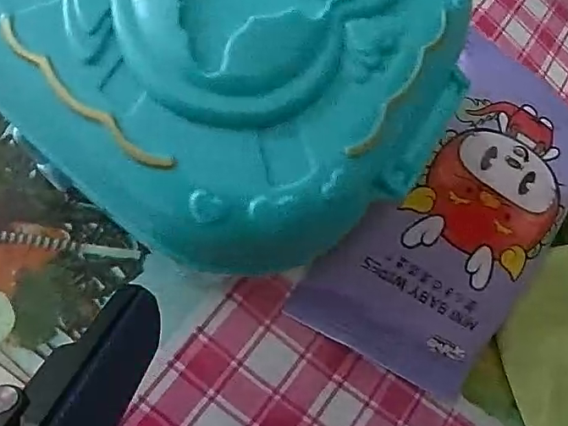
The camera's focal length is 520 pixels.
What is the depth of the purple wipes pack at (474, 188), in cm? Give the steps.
Physical size: about 10.0 cm
Edge pixels: (366, 356), (544, 81)
Apparent size = sqrt((544 - 366)^2 + (356 - 81)^2) = 328 px
Distance from the camera = focal length * physical size / apparent size = 520 * 10.0 / 328 = 15.9 cm
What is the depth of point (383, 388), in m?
0.147
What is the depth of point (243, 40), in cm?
6.7
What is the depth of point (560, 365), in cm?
15.9
